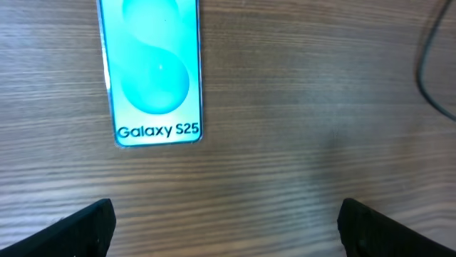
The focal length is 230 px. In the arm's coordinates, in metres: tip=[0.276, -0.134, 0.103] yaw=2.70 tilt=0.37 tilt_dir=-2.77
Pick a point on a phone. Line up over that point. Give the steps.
Phone: at (149, 28)
Going straight down, the gripper lands at: (194, 143)
Gap right in the image ≈ -0.032 m
Gap up in the image ≈ 0.092 m
Image right, in the arm's axes = (cos(yaw), sin(yaw)) = (cos(2.70), sin(2.70)) = (-0.904, 0.427)
Image up, in the arm's axes = (-sin(yaw), cos(yaw)) = (-0.427, -0.904)
Move = gap right × image right + gap up × image up = -0.032 × (-0.904, 0.427) + 0.092 × (-0.427, -0.904) = (-0.010, -0.097) m
New position = tip + move = (0.276, -0.134) + (-0.010, -0.097) = (0.266, -0.231) m
Length of the move = √((-0.010)² + (-0.097)²) = 0.098 m
Lined up before the move (within 0.02 m)? 0.098 ≥ 0.02, so no
